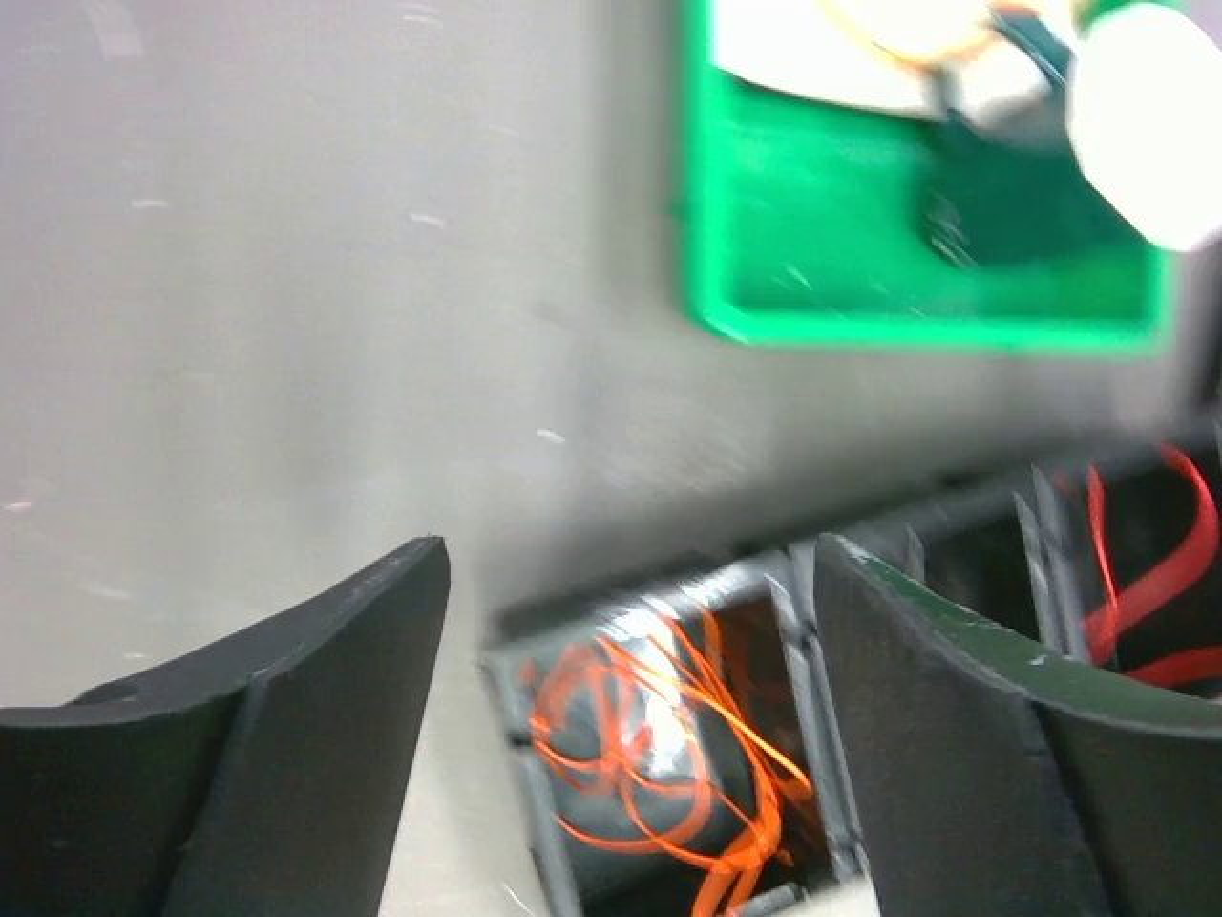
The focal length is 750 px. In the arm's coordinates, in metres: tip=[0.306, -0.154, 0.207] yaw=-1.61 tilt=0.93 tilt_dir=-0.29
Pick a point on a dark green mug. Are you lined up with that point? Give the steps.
Dark green mug: pixel (1012, 201)
Spot straight below the gripper: (496, 510)
Error right in the image ≈ 0.207 m
Error up in the image ≈ 0.131 m
Image right, in the arm's axes = (cos(yaw), sin(yaw)) = (cos(-1.61), sin(-1.61)) = (-0.039, -0.999)
Image up, in the arm's axes = (-sin(yaw), cos(yaw)) = (0.999, -0.039)
Move = error right × image right + error up × image up = 0.207 × (-0.039, -0.999) + 0.131 × (0.999, -0.039) = (0.123, -0.212) m
Target = tip + move = (0.306, -0.154) + (0.123, -0.212) = (0.429, -0.366) m
Distance to move = √(0.123² + (-0.212)²) = 0.245 m
Lined up (within 0.02 m)? 0.245 ≥ 0.02, so no
